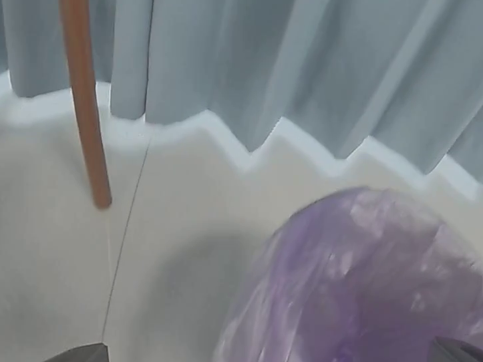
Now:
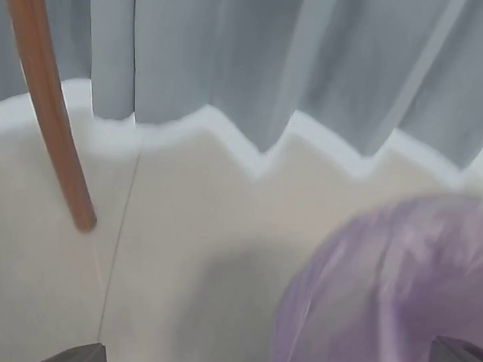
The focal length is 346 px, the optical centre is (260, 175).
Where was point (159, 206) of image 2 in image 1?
[163, 192]
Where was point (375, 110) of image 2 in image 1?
[347, 120]
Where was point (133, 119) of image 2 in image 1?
[144, 119]
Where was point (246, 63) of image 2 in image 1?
[240, 77]
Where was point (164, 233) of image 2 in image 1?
[166, 214]
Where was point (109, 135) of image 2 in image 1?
[122, 132]
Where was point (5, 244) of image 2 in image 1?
[34, 218]
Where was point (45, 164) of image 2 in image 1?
[67, 154]
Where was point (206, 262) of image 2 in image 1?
[200, 238]
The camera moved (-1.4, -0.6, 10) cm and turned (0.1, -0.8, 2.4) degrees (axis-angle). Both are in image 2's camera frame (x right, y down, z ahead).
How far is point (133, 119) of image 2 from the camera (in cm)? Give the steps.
In image 1: (144, 119)
Lens distortion: too large to triangulate
Depth: about 49.6 cm
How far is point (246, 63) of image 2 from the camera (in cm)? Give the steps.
In image 1: (240, 77)
Lens distortion: small
Corrected for the turn = (240, 77) rotated by (-0.1, 0.8, -2.4) degrees = (241, 79)
Parallax in y = 79 - 63 = 16 px
Pixels from centre = 79 - 175 = -96 px
Depth = (focal length * move down - pixels from centre * move ahead) / parallax = (346 * (-0.6) - (-96) * 10) / 16 = (-207.6 - (-960)) / 16 = 752.4 / 16 = 47.0 cm
